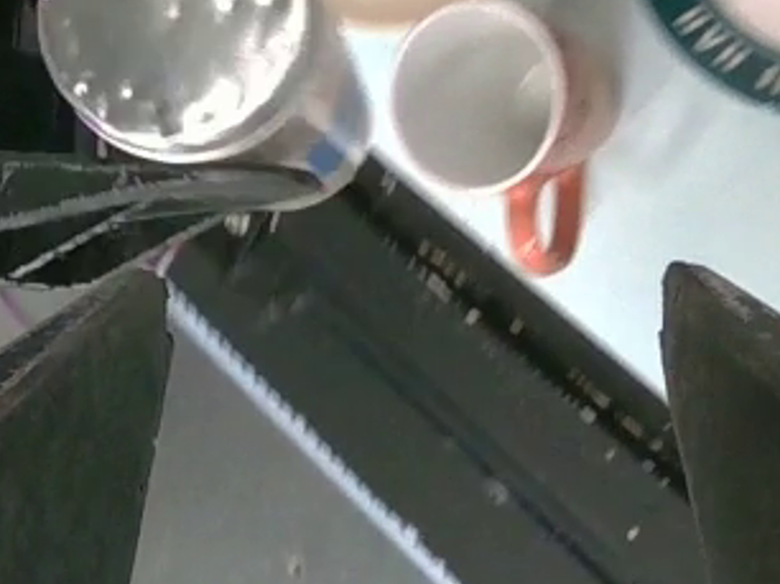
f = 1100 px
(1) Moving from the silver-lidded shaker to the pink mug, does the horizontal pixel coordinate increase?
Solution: yes
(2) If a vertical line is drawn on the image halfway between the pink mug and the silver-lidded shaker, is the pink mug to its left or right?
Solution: right
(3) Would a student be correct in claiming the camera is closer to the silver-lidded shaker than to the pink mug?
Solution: yes
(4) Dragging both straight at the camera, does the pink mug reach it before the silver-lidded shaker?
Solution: no
